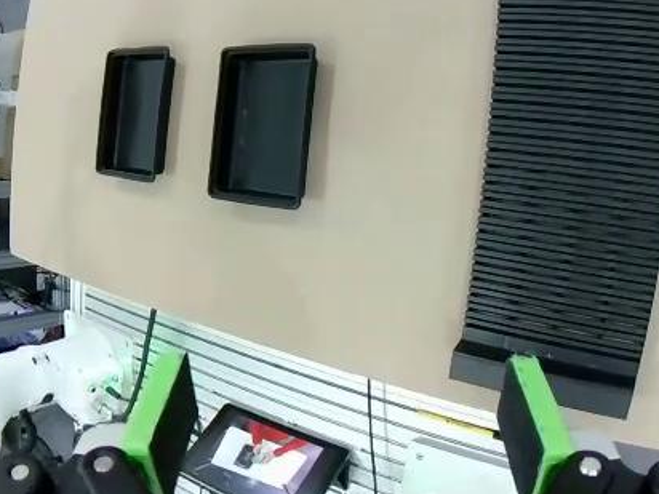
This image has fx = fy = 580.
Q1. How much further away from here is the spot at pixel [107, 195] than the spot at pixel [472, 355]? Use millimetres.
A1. 329 millimetres.

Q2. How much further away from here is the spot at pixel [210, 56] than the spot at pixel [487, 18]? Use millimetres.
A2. 191 millimetres.

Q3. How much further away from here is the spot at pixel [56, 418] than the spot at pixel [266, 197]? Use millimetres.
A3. 1964 millimetres.

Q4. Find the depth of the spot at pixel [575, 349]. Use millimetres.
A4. 504 millimetres.

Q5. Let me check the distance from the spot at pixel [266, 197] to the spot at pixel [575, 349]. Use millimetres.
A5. 383 millimetres.

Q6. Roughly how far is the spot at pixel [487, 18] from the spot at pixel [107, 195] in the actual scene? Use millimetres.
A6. 625 millimetres.

